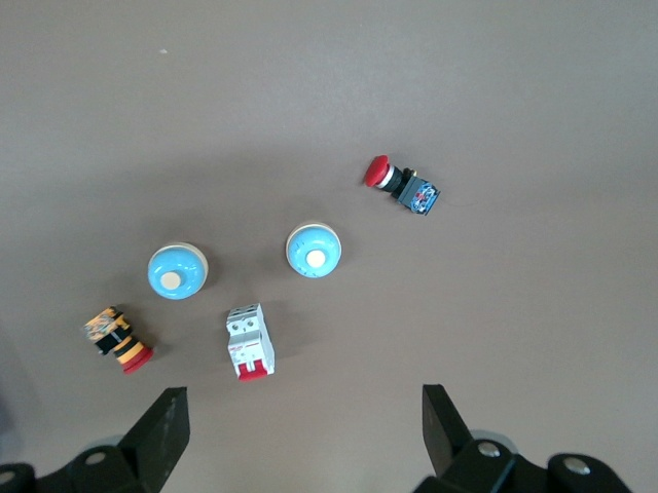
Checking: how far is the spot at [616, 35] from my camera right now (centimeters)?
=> ~43.6 centimeters
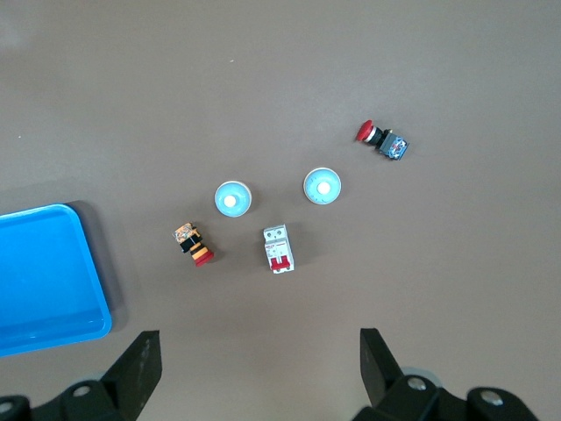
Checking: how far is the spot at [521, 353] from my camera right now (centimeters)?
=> ~63.8 centimeters
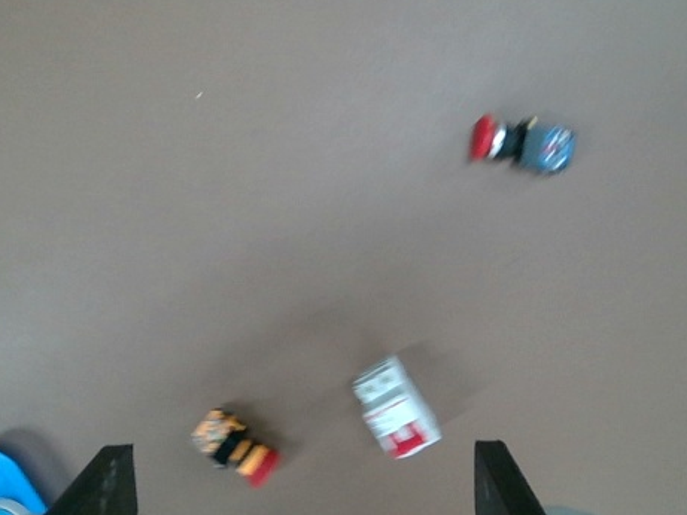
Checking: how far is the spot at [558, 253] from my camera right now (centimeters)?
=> ~51.2 centimeters
